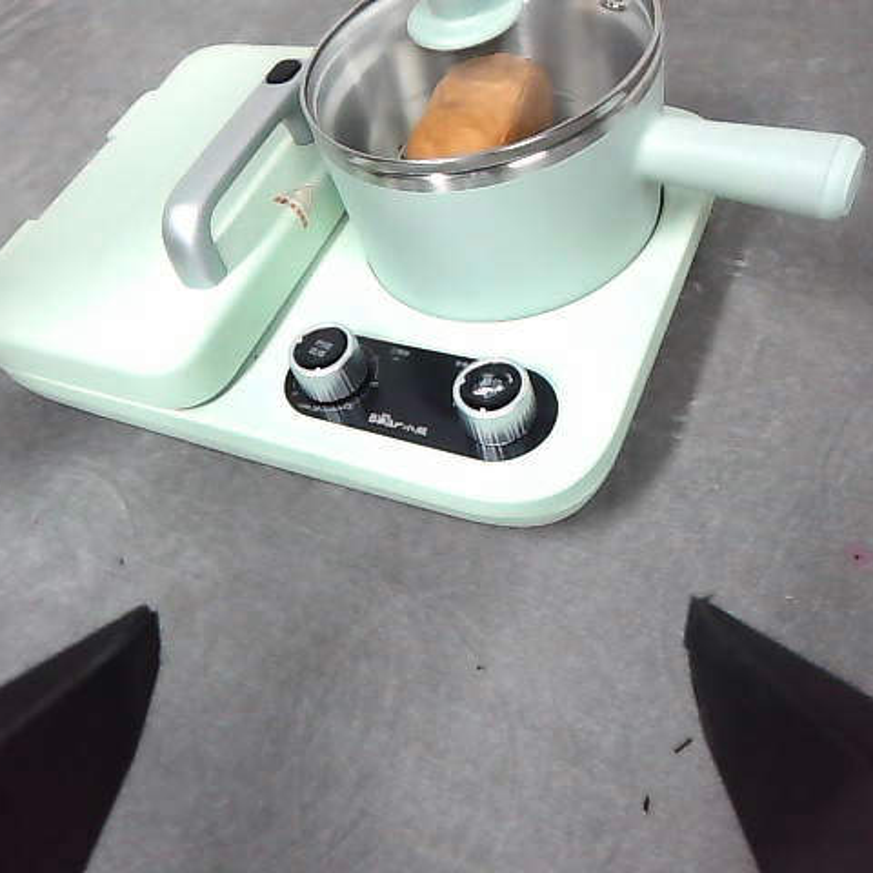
Estimate how much forward motion is left before the fingertips draw level with the potato at pixel (x=481, y=108). (in cm)
About 26.6 centimetres.

Estimate how much forward motion is left before the fingertips draw level with the lid at pixel (x=481, y=62). (in cm)
About 29.0 centimetres.

is the potato at pixel (x=481, y=108) more right than the gripper fingers
(yes/no)
Yes.

left/right + up/down from the tool axis to the lid at pixel (x=481, y=62)
(in cm)
Right 2.5 centimetres, up 9.3 centimetres.

Using the camera on my hand, how far up or down is the potato at pixel (x=481, y=108) from where I point (cm)?
Up 7.5 centimetres.

